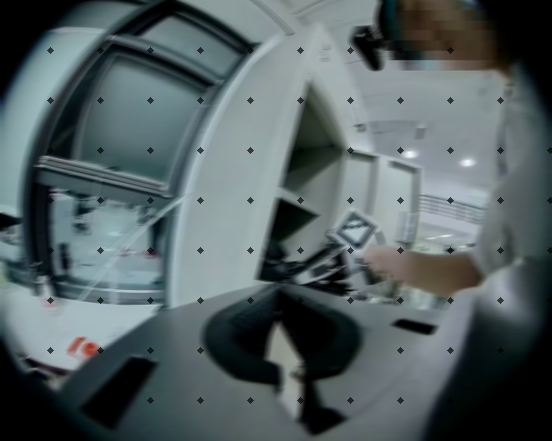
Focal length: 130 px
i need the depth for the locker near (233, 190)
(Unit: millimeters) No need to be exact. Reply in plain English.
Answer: Its depth is about 192 millimeters.
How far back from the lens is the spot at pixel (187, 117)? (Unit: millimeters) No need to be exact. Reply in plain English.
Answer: Maybe 573 millimeters.
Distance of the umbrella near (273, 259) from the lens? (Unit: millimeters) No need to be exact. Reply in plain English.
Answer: That's 275 millimeters.
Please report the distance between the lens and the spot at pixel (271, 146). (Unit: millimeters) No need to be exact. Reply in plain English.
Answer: Approximately 149 millimeters.
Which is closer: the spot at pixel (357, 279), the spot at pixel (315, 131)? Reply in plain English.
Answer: Looks like the spot at pixel (357, 279).
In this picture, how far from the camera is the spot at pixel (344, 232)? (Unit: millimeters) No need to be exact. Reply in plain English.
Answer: The camera is 209 millimeters from the spot at pixel (344, 232).
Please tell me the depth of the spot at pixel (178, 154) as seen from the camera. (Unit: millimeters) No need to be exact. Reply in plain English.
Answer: The depth is 569 millimeters.
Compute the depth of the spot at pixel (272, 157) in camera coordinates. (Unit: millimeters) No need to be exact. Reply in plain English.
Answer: 150 millimeters, roughly.
